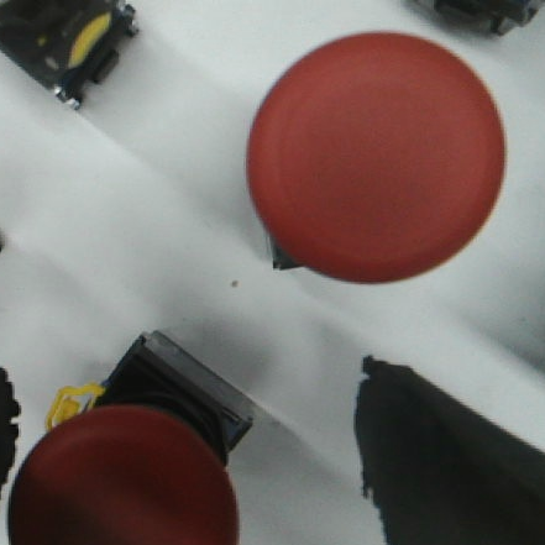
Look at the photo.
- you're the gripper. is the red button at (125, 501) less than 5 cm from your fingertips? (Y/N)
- Y
